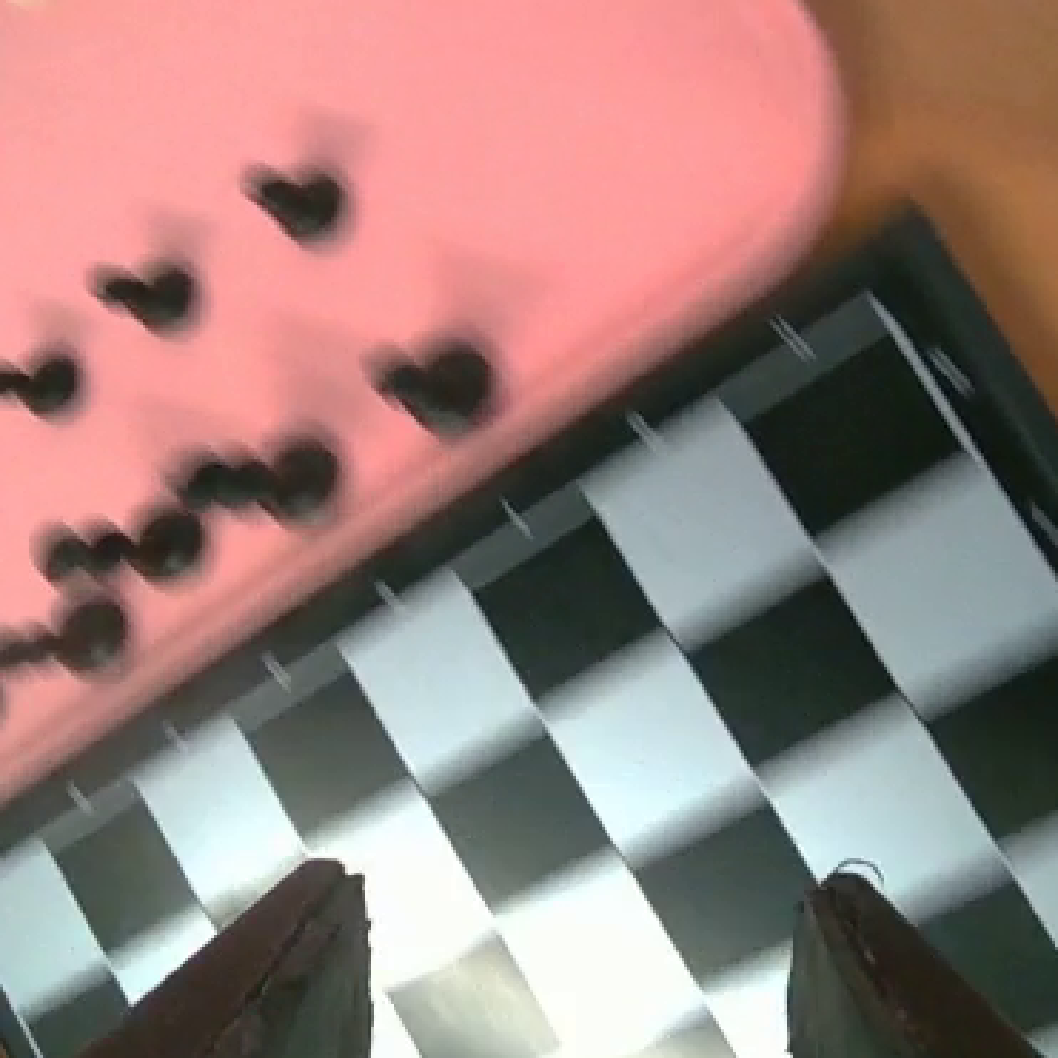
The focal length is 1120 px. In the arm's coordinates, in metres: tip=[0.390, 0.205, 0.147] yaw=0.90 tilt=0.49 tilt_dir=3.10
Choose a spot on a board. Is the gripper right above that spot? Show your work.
Board: at (808, 614)
Spot straight below the gripper: (783, 684)
Error right in the picture ~ 0.004 m
Error up in the picture ~ 0.014 m
Picture right, in the arm's axes = (cos(yaw), sin(yaw)) = (cos(0.90), sin(0.90)) = (0.622, 0.783)
Picture up, in the arm's axes = (-sin(yaw), cos(yaw)) = (-0.783, 0.622)
Move = error right * picture right + error up * picture up = 0.004 * (0.622, 0.783) + 0.014 * (-0.783, 0.622) = (-0.008, 0.012) m
Goal = tip + move = (0.390, 0.205) + (-0.008, 0.012) = (0.382, 0.217) m
Distance to move = sqrt((-0.008)**2 + 0.012**2) = 0.014 m
Lined up (within 0.02 m)? 0.014 < 0.02, so yes
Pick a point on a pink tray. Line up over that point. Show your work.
Pink tray: at (566, 92)
Spot straight below the gripper: (783, 684)
Error right in the picture ~ -0.047 m
Error up in the picture ~ 0.115 m
Picture right, in the arm's axes = (cos(yaw), sin(yaw)) = (cos(0.90), sin(0.90)) = (0.622, 0.783)
Picture up, in the arm's axes = (-sin(yaw), cos(yaw)) = (-0.783, 0.622)
Move = error right * picture right + error up * picture up = -0.047 * (0.622, 0.783) + 0.115 * (-0.783, 0.622) = (-0.119, 0.035) m
Goal = tip + move = (0.390, 0.205) + (-0.119, 0.035) = (0.271, 0.240) m
Distance to move = sqrt((-0.119)**2 + 0.035**2) = 0.124 m
Lined up before the move (within 0.02 m)? 0.124 >= 0.02, so no
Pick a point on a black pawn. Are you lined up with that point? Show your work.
Black pawn: at (306, 206)
Spot straight below the gripper: (783, 684)
Error right in the picture ~ -0.102 m
Error up in the picture ~ 0.095 m
Picture right, in the arm's axes = (cos(yaw), sin(yaw)) = (cos(0.90), sin(0.90)) = (0.622, 0.783)
Picture up, in the arm's axes = (-sin(yaw), cos(yaw)) = (-0.783, 0.622)
Move = error right * picture right + error up * picture up = -0.102 * (0.622, 0.783) + 0.095 * (-0.783, 0.622) = (-0.138, -0.021) m
Goal = tip + move = (0.390, 0.205) + (-0.138, -0.021) = (0.252, 0.184) m
Distance to move = sqrt((-0.138)**2 + (-0.021)**2) = 0.140 m
Lined up (within 0.02 m)? 0.140 >= 0.02, so no
